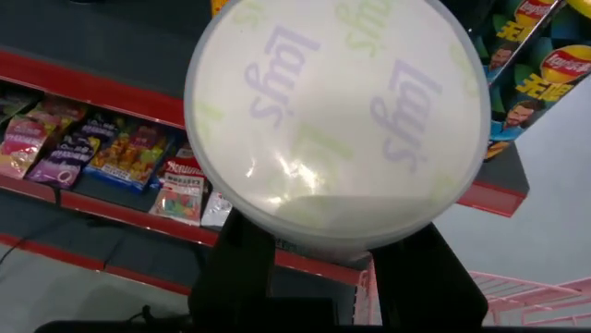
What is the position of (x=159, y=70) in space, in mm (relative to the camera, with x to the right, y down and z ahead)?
(-197, -140, 447)

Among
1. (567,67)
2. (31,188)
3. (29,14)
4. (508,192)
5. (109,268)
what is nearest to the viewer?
(567,67)

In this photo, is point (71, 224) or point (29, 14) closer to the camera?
point (29, 14)

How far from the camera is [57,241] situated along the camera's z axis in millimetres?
1059

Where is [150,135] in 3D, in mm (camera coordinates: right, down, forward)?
(-398, -86, 846)

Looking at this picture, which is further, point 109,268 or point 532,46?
point 109,268

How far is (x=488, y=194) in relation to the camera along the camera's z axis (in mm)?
420

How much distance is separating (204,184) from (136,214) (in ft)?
0.593

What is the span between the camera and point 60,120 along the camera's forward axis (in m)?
0.848

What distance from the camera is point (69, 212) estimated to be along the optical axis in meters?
1.112

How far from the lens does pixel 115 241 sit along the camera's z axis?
1.079m

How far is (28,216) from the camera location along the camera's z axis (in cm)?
108.9

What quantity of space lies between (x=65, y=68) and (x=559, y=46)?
0.593m

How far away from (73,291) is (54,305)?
6.1 centimetres

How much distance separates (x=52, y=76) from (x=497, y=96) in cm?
58.9

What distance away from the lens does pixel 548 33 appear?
31.2 centimetres

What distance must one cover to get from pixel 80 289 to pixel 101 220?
0.234m

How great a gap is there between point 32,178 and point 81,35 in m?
0.496

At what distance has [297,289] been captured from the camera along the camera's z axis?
1039 mm

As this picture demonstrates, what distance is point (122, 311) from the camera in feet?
3.388

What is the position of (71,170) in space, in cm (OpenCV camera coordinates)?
(-56.8, 1.0, 78.0)

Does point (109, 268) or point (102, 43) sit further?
point (109, 268)

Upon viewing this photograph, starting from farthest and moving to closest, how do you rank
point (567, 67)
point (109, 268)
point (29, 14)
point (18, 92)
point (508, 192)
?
point (109, 268) → point (18, 92) → point (29, 14) → point (508, 192) → point (567, 67)
